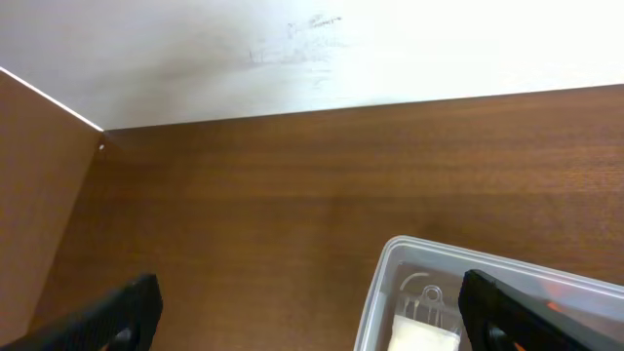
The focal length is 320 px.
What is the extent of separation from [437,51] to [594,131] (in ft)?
0.738

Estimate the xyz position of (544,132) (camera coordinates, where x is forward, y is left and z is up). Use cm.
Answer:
(41.3, -30.5, 5.8)

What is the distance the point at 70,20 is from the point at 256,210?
0.344 meters

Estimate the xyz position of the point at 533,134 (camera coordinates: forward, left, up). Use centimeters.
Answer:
(41.6, -29.2, 5.6)

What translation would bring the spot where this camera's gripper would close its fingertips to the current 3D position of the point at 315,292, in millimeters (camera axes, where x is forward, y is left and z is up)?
(320, -4, -120)

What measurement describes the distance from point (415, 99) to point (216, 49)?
0.977 ft

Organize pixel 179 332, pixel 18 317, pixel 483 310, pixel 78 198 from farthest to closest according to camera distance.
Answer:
pixel 78 198 > pixel 18 317 > pixel 179 332 > pixel 483 310

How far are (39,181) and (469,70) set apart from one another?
712 mm

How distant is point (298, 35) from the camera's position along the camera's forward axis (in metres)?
0.390

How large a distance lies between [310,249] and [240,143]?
22.8 centimetres

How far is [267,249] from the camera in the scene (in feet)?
1.506

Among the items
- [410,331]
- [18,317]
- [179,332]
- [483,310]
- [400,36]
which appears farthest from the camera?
[18,317]

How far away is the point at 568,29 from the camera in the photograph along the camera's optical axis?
342mm

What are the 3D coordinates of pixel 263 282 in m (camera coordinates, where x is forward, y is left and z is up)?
(0.441, 0.069, -0.148)

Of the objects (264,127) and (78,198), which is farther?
(78,198)

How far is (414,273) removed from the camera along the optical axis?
39.0cm

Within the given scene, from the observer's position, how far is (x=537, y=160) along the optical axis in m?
0.402

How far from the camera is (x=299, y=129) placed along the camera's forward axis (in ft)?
1.725

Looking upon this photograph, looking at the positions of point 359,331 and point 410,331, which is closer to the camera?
point 410,331

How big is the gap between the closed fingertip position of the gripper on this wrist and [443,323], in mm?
327

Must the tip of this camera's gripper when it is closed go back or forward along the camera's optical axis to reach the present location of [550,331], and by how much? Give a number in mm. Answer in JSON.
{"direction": "back", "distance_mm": 34}

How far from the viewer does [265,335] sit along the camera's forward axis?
0.412 metres

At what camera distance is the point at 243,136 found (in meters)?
0.555

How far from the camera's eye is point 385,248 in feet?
1.349

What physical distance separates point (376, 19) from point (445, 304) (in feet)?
1.107

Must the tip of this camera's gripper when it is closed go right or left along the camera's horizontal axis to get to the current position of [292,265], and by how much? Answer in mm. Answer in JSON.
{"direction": "left", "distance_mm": 29}

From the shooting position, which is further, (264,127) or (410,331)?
(264,127)
